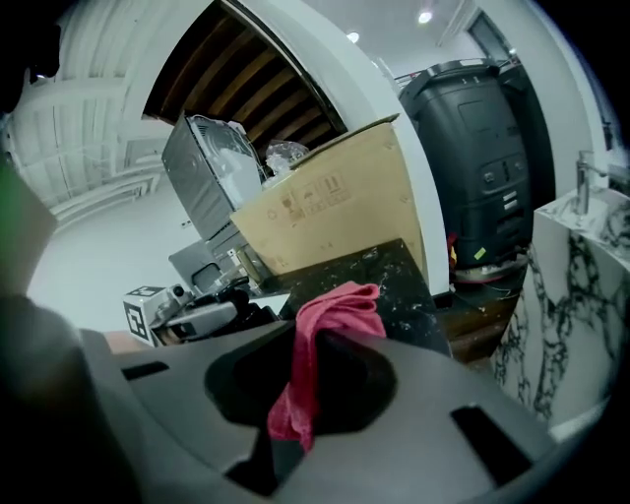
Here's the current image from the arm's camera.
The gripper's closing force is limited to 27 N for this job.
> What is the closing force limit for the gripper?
The closing force limit is 27 N.
> Could you figure out which of point 178,245 and point 378,242 is farther away?
point 178,245
> What is the depth value of the red cloth at 329,316?
around 9.5 cm
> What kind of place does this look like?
It looks like an indoor room with white walls, a dark speckled countertop and a marble-patterned sink area.
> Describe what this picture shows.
A fisheye wrist-camera view shows a pinkish-red cloth at the gripper, with a cardboard box, a large dark wheeled bin and a marble-patterned surface with a faucet beyond it.
